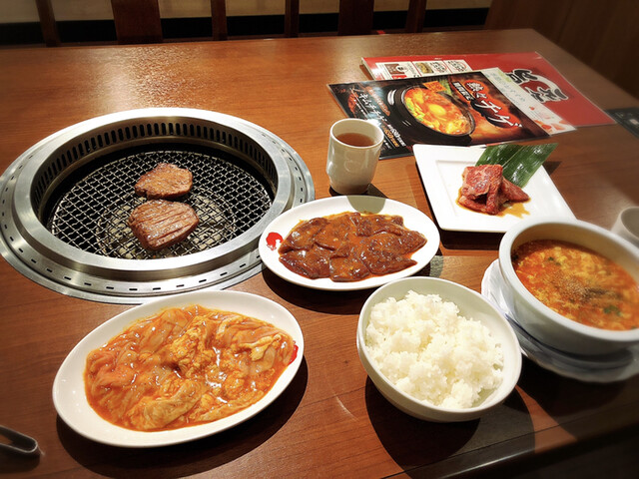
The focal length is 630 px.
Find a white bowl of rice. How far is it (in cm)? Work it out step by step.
Position in the image: (437, 349)
Edge pixels: (361, 309), (513, 387)
Apparent span = sqrt((513 - 361)**2 + (387 - 309)**2) = 171 px
Physical span ~ 14.1 cm
Depth = focal length * physical span / apparent span = 630 * 14.1 / 171 = 51.9 cm
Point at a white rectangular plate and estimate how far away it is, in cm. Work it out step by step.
Position in the image: (449, 185)
Edge pixels: (419, 173), (573, 217)
Apparent span = sqrt((573 - 419)**2 + (217 - 173)**2) = 160 px
Physical span ~ 18.7 cm
Depth = focal length * physical span / apparent span = 630 * 18.7 / 160 = 73.6 cm
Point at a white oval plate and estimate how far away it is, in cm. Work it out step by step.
Position in the image: (115, 325)
Edge pixels: (57, 409), (297, 321)
Apparent span = sqrt((297 - 57)**2 + (409 - 321)**2) = 256 px
Physical span ~ 20.8 cm
Depth = focal length * physical span / apparent span = 630 * 20.8 / 256 = 51.2 cm
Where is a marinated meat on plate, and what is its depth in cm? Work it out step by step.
Position in the image: (349, 246)
Edge pixels: (279, 251), (425, 241)
Apparent span = sqrt((425 - 279)**2 + (251 - 241)**2) = 146 px
Physical span ~ 15.2 cm
Depth = focal length * physical span / apparent span = 630 * 15.2 / 146 = 65.6 cm
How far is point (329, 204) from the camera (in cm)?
70.0
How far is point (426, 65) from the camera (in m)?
0.98
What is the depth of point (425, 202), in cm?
73.6
